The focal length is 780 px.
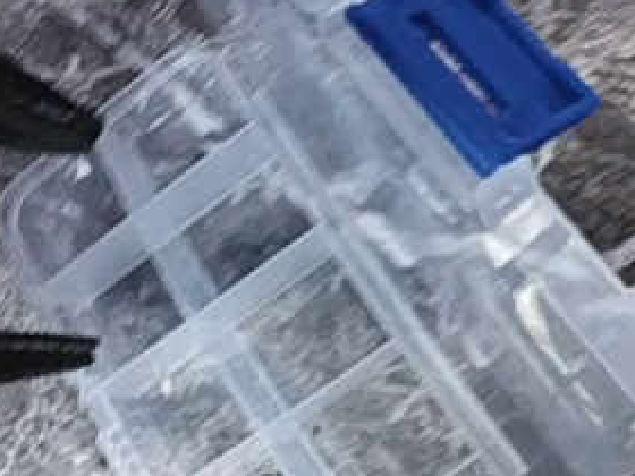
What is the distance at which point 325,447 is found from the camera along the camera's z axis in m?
0.155

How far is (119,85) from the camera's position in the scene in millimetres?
186

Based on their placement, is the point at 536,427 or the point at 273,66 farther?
the point at 273,66

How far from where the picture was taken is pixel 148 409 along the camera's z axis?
0.169 metres

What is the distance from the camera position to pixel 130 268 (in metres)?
0.175

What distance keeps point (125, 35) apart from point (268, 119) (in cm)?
4.8

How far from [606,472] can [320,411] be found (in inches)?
2.27

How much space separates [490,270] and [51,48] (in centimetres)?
12.7

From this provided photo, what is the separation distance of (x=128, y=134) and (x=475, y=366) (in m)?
0.095

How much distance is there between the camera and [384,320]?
15.6 cm

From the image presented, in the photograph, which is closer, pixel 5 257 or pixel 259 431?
pixel 259 431

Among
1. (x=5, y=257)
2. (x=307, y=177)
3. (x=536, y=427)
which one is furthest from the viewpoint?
(x=5, y=257)

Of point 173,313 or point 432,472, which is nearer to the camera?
point 432,472

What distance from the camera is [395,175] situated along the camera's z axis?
0.159m

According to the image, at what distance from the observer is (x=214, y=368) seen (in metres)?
0.165

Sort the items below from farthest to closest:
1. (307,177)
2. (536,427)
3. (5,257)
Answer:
(5,257) → (307,177) → (536,427)

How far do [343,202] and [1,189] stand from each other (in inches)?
3.67

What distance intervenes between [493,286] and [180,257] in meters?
0.068

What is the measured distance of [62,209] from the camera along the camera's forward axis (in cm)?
18.5

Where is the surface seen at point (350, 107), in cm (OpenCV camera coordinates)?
(0.7, -2.8, 16.4)

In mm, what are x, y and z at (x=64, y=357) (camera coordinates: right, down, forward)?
(-46, 22, 137)

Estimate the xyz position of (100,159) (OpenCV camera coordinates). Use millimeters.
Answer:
(-52, -17, 182)

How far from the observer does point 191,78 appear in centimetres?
17.8
